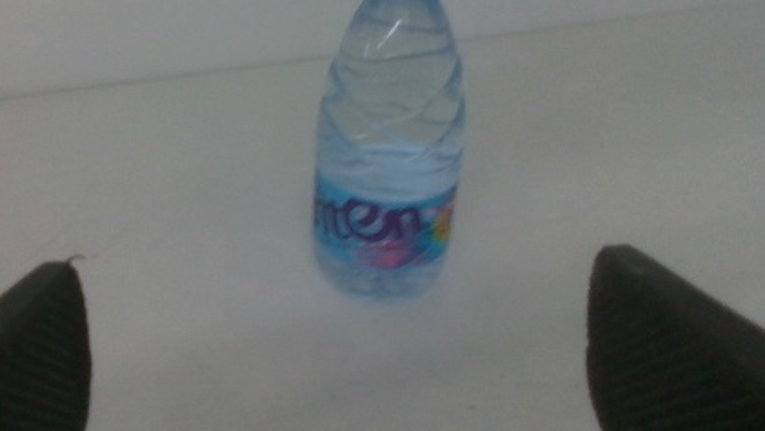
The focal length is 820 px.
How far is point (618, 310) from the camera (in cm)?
10.7
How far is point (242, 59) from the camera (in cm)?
58.5
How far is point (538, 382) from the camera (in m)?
0.339
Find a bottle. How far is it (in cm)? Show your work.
Position in the image: (391, 113)
Edges: (319, 114), (463, 122)
Size in pixels = √((463 - 319)² + (122 - 114)²) = 144 px
True size ≈ 6.1 cm
Distance from the camera = focal length · true size / size in pixels = 820 · 6.1 / 144 = 34.7 cm
